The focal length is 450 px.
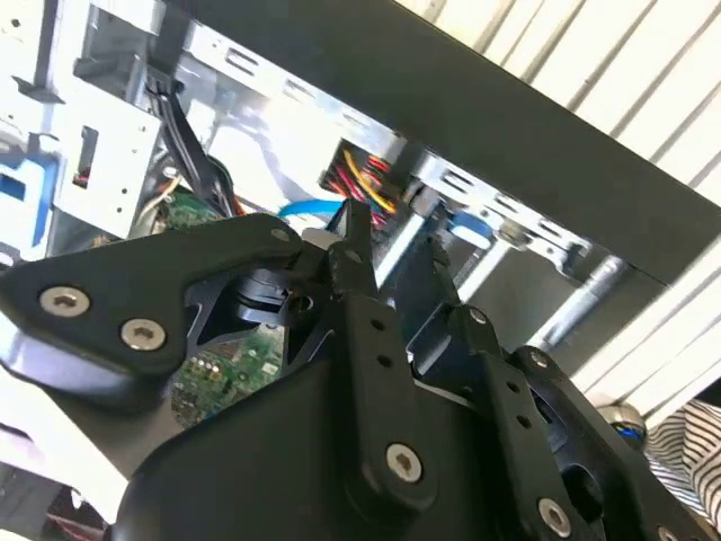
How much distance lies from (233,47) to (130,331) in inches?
4.84

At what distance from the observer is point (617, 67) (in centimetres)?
30.9

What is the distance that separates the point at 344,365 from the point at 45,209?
18.1cm

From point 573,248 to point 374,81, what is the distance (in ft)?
0.36

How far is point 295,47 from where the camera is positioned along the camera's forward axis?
0.15 meters

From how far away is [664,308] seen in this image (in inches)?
15.65

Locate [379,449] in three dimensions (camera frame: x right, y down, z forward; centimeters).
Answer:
(0.3, 2.7, 6.6)

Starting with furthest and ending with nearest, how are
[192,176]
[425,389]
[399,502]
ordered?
[192,176]
[425,389]
[399,502]

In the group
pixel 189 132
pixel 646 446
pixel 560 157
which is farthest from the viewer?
pixel 646 446

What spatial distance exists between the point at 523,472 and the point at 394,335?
0.113ft

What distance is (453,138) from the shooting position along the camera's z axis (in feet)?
0.54

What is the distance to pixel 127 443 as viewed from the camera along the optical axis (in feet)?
0.21

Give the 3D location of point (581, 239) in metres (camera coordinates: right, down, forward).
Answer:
(0.093, -0.012, 0.186)

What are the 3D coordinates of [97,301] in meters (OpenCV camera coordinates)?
(-0.042, 0.006, 0.071)

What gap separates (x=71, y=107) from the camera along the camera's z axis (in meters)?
0.18

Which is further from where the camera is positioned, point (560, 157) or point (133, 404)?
point (560, 157)

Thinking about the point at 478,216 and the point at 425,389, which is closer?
the point at 425,389

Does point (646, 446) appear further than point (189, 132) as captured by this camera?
Yes

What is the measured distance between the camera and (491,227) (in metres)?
0.20

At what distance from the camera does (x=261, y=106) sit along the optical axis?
32.8 centimetres

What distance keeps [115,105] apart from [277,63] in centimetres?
7.0

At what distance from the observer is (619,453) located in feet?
0.31

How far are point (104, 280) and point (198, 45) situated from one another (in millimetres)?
115
